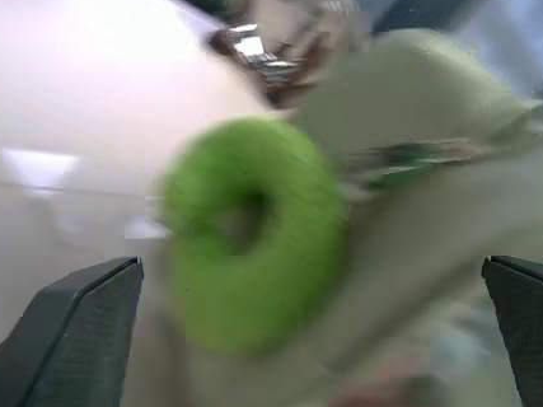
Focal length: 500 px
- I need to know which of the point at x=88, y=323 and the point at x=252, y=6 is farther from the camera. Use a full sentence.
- Of the pair the point at x=88, y=323 and the point at x=252, y=6, the one farther out is the point at x=252, y=6.
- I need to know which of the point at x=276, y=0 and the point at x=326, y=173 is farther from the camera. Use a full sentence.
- Of the pair the point at x=276, y=0 and the point at x=326, y=173, the one farther out is the point at x=276, y=0.
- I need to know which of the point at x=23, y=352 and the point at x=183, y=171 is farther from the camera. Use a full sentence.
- Of the pair the point at x=23, y=352 and the point at x=183, y=171, the one farther out is the point at x=183, y=171.
